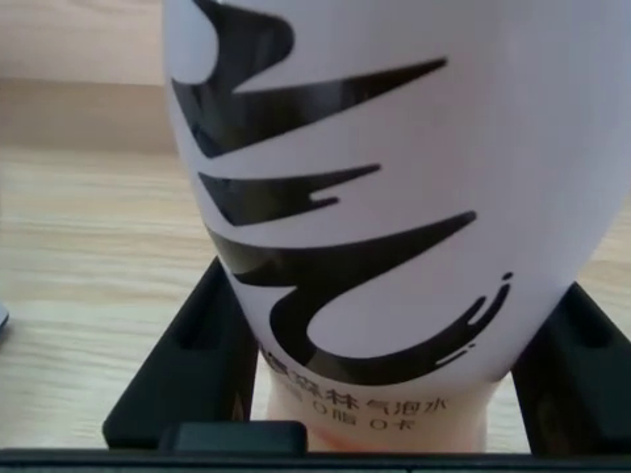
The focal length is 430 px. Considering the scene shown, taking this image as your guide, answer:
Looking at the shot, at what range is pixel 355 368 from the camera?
74mm

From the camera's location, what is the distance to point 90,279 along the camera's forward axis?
0.859ft

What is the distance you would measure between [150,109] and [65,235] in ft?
0.605

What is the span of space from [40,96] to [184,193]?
0.835 ft

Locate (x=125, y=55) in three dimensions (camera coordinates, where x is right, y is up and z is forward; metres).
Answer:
(-0.194, 0.185, 0.453)

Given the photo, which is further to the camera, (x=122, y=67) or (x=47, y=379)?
(x=122, y=67)

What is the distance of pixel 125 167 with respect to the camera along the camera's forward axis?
355 mm

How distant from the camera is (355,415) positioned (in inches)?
3.30

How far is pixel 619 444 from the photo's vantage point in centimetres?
6.2

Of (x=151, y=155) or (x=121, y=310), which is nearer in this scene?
(x=121, y=310)

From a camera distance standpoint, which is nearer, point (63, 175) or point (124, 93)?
point (63, 175)

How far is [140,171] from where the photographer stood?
0.349 m

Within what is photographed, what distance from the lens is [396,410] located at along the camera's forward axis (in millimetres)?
81

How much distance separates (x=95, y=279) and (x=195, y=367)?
210 mm

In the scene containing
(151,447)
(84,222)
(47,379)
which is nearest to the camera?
(151,447)

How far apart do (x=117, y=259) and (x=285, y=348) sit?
0.741 feet

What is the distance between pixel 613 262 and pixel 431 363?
0.806 ft

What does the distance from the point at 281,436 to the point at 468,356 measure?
0.111 ft

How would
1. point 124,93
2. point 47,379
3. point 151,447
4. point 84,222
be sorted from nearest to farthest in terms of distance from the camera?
point 151,447, point 47,379, point 84,222, point 124,93

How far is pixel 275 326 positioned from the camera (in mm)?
77

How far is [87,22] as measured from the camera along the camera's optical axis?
435mm

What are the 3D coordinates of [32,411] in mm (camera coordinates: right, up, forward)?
(-128, -79, 202)

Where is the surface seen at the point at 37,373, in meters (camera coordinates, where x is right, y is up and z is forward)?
(-0.134, -0.067, 0.217)
